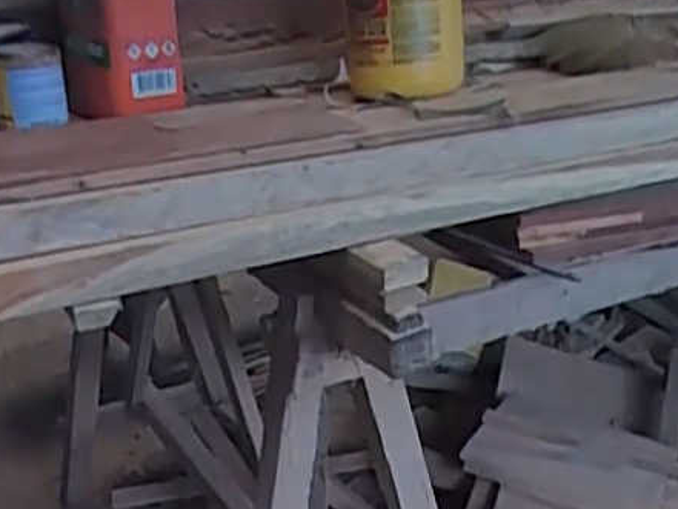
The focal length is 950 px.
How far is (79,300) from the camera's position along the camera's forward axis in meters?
0.915

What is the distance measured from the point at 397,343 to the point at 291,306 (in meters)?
0.187

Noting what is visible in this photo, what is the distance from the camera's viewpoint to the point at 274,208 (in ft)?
3.410

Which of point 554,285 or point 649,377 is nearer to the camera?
point 554,285

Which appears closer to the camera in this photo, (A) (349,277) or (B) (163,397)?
(A) (349,277)

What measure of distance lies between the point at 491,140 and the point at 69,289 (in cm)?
53.7

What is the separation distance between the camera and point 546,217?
1.309 metres

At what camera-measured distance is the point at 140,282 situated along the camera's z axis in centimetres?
95.0

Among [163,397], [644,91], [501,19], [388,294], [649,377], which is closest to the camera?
[388,294]

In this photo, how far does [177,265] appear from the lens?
943 millimetres

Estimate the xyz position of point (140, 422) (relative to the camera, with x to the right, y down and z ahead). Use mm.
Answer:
(-446, 377, 2132)

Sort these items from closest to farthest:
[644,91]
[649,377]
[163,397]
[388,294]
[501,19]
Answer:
[388,294], [644,91], [501,19], [163,397], [649,377]

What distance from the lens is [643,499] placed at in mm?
1808

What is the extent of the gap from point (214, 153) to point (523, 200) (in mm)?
407

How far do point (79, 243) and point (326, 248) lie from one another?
270 mm

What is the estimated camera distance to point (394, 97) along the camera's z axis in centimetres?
123.7

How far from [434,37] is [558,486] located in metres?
0.970

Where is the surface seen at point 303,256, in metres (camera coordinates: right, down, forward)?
(-0.039, 0.002, 1.037)

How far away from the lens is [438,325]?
1.197 metres

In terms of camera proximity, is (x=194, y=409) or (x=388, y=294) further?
(x=194, y=409)

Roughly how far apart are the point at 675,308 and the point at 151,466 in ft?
4.289

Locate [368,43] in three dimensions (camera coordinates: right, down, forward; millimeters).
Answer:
(39, -280, 1257)

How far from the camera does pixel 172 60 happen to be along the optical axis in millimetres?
1169
